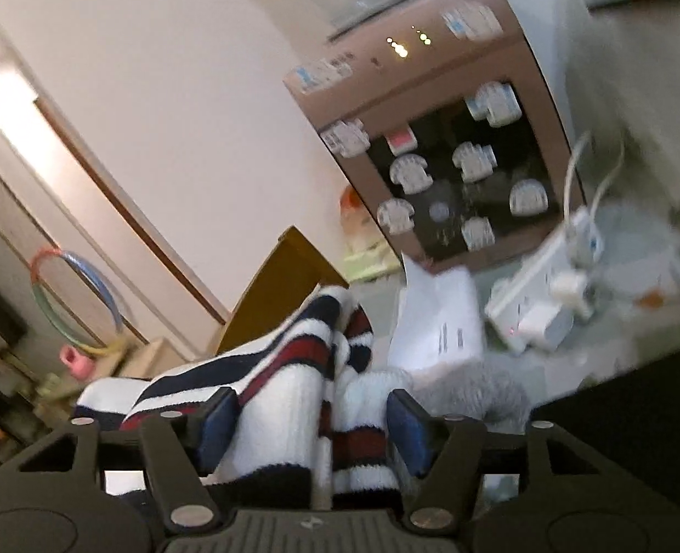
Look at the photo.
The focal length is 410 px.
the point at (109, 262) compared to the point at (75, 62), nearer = the point at (75, 62)
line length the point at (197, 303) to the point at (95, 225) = 2.9 feet
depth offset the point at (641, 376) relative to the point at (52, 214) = -5.8 feet
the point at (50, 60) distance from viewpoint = 2.0 feet
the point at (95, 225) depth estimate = 6.9 feet
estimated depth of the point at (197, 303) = 8.7 feet
